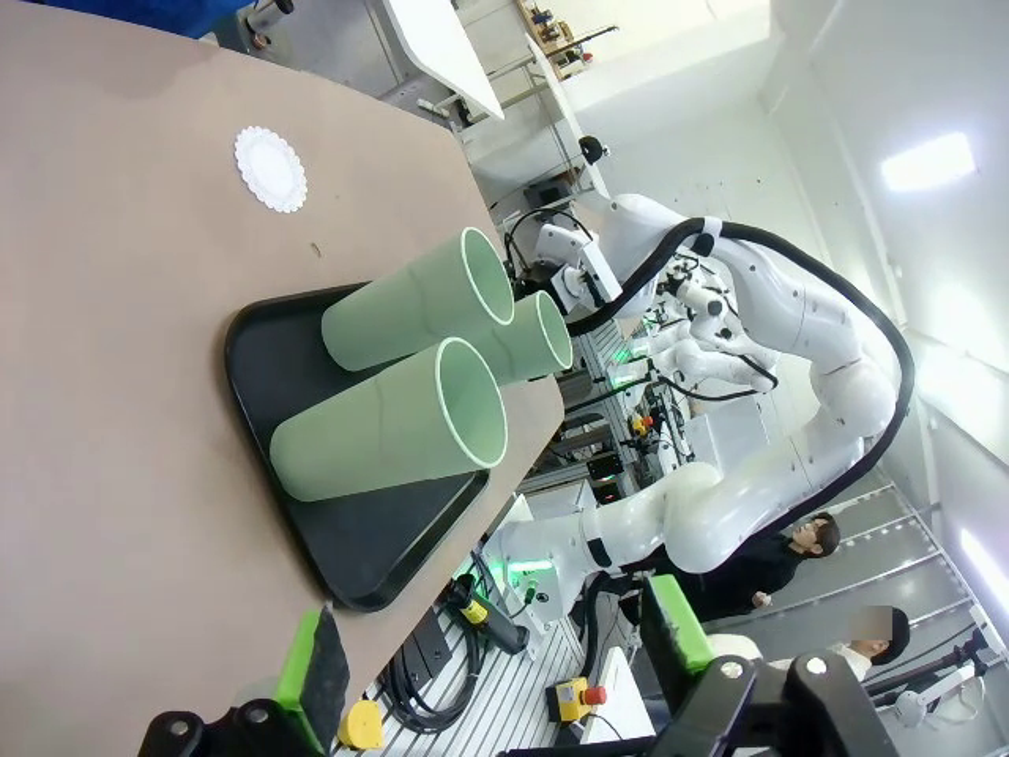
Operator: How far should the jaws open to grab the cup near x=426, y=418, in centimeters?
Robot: Around 6.9 centimeters
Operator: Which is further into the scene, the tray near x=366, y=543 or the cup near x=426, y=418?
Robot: The tray
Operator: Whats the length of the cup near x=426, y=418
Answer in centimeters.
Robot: Around 16.6 centimeters
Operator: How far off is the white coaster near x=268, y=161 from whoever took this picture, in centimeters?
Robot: Around 45.0 centimeters
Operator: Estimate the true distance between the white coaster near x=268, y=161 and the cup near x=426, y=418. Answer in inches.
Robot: Around 11.9 inches
